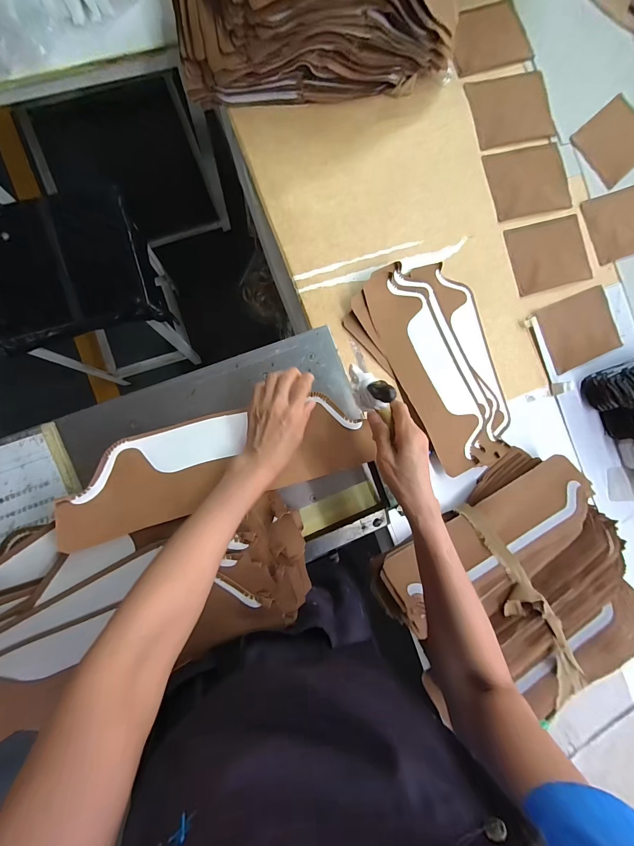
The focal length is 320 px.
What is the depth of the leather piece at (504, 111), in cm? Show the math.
Opposite edges: (472, 116), (548, 102)
Actual size ~ 16.7 cm
Size in the image = sqrt((548 - 472)**2 + (116 - 102)**2) = 77 px
Distance from the camera = focal length * actual size / size in the image = 320 * 16.7 / 77 = 69.4 cm
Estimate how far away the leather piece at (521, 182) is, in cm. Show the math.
Opposite edges: (489, 189), (565, 173)
Actual size ~ 16.5 cm
Size in the image = sqrt((565 - 489)**2 + (189 - 173)**2) = 78 px
Distance from the camera = focal length * actual size / size in the image = 320 * 16.5 / 78 = 67.7 cm
